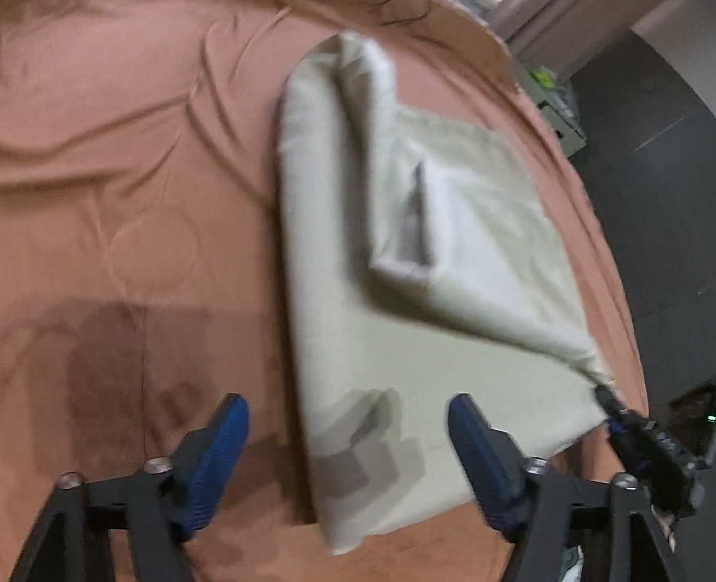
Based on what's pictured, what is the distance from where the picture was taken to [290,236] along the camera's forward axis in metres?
0.179

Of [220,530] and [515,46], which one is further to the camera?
[515,46]

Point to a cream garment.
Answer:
(430, 258)

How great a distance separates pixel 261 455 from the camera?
0.494 feet

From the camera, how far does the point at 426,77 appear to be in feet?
1.466

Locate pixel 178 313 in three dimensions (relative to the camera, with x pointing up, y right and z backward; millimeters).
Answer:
(-11, -94, -158)

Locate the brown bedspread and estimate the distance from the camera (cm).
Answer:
(71, 176), 14.6 cm

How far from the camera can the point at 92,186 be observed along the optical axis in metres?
0.154

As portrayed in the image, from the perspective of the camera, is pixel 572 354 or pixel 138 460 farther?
pixel 572 354

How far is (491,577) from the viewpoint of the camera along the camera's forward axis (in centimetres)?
18.6

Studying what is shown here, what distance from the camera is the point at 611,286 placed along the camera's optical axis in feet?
1.683

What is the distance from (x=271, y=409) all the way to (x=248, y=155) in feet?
0.570

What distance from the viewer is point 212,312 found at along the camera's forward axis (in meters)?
0.168

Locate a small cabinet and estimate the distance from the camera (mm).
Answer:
(555, 99), 1188 mm

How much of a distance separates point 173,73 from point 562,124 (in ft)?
5.218

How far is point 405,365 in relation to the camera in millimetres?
171

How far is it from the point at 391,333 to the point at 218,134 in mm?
189

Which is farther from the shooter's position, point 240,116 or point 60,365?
point 240,116

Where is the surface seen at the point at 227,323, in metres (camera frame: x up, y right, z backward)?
(-0.017, -0.070, -0.170)

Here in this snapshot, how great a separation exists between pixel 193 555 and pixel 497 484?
0.146 meters
